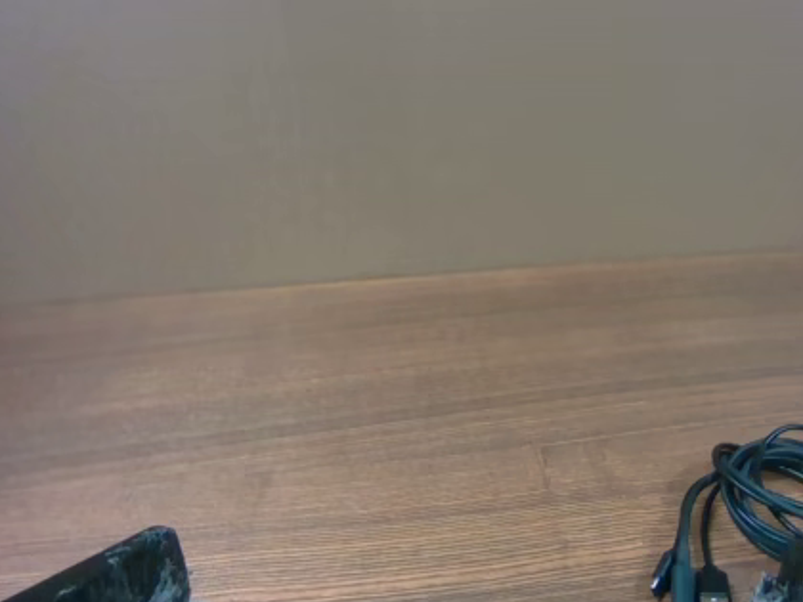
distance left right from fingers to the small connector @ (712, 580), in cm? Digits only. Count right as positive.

10.2

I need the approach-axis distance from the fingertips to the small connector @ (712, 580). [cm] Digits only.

13.7

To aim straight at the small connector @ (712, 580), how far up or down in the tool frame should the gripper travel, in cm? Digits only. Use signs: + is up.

-14.9

